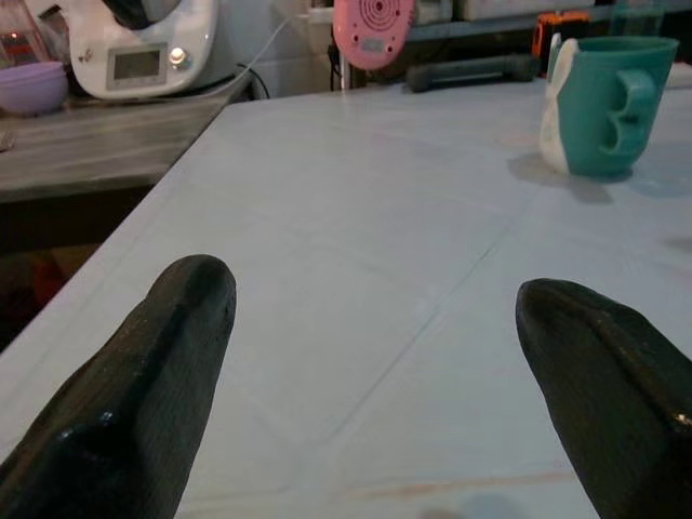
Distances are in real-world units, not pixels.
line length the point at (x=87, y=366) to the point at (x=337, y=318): 16.0 centimeters
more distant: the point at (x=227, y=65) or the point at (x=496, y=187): the point at (x=227, y=65)
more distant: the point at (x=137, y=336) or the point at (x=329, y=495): the point at (x=329, y=495)
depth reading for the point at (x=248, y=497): 14.3 centimeters
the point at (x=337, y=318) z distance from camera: 22.1 centimeters
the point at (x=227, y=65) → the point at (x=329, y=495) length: 91.9 centimeters
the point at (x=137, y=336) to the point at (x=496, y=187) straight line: 31.9 centimeters
